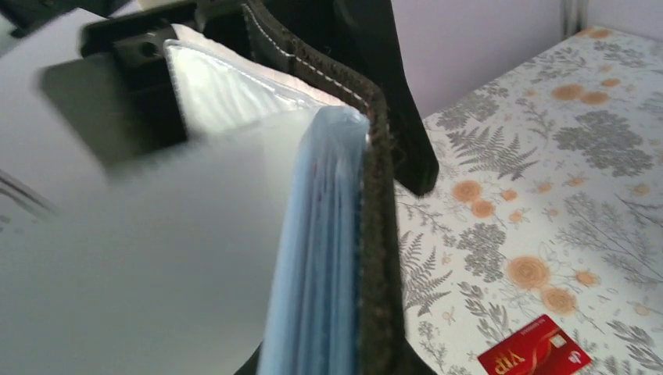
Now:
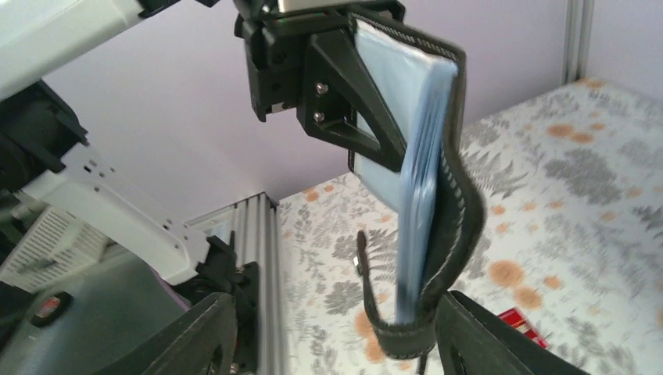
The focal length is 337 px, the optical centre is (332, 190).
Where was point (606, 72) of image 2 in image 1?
[612, 18]
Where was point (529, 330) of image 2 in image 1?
[566, 342]
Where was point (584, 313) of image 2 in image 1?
[630, 315]
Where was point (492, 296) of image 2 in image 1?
[516, 302]
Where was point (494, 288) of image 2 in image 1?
[516, 292]
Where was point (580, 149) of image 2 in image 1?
[594, 112]
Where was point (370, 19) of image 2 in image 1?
moved
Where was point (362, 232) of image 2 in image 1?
hidden
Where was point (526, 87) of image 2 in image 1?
[521, 47]
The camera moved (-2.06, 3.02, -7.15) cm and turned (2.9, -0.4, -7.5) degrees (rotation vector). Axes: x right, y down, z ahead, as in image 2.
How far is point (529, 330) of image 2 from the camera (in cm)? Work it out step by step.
In image 1: (566, 342)
Lens distortion: small
Corrected for the turn = (566, 342) rotated by (-2.9, 0.4, 7.5) degrees = (552, 394)
Parallax in y = 394 - 330 = 64 px
Pixels from centre = 394 - 190 = 204 px
Depth = (focal length * move down - pixels from centre * move ahead) / parallax = (337 * 3.02 - 204 * (-7.15)) / 64 = (1017.74 - (-1458.6)) / 64 = 2476.34 / 64 = 38.7 cm
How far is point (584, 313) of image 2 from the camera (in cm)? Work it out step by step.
In image 1: (630, 315)
Lens distortion: small
Corrected for the turn = (630, 315) rotated by (-2.9, 0.4, 7.5) degrees = (621, 375)
Parallax in y = 375 - 313 = 62 px
Pixels from centre = 375 - 190 = 185 px
Depth = (focal length * move down - pixels from centre * move ahead) / parallax = (337 * 3.02 - 185 * (-7.15)) / 62 = (1017.74 - (-1322.75)) / 62 = 2340.49 / 62 = 37.7 cm
